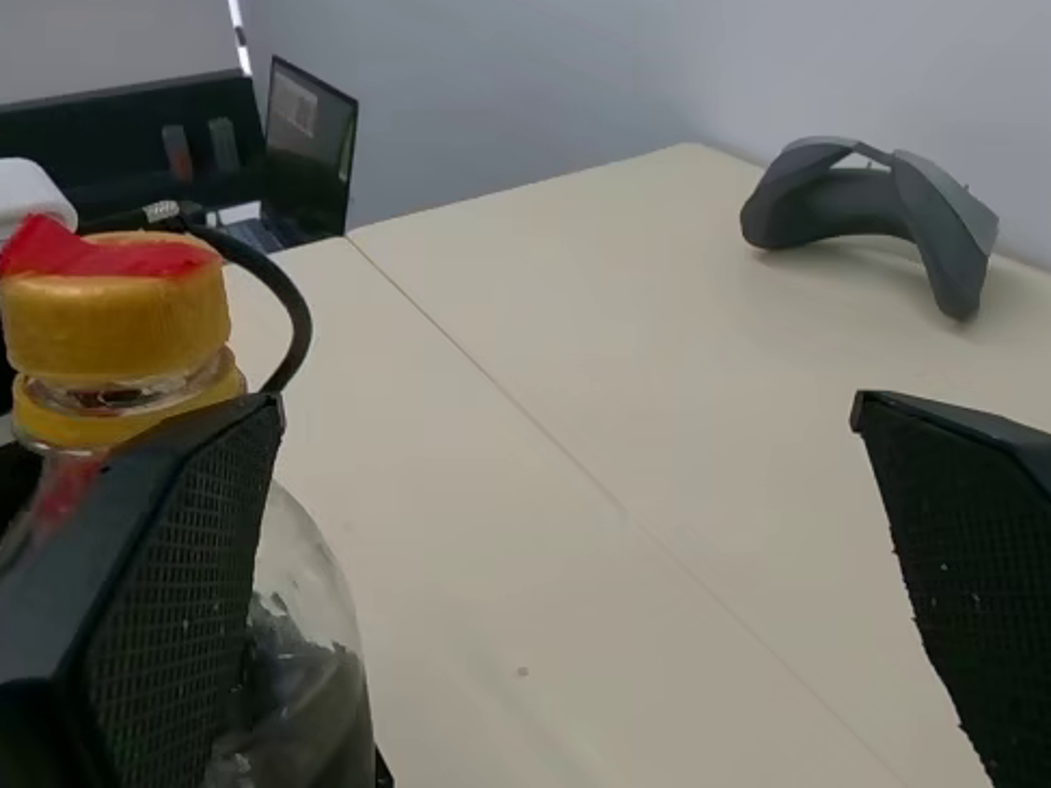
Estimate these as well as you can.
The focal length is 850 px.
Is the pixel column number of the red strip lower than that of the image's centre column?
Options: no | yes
yes
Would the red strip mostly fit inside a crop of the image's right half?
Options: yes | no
no
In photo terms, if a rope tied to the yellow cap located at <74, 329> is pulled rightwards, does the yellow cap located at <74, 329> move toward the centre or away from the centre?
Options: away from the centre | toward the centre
toward the centre
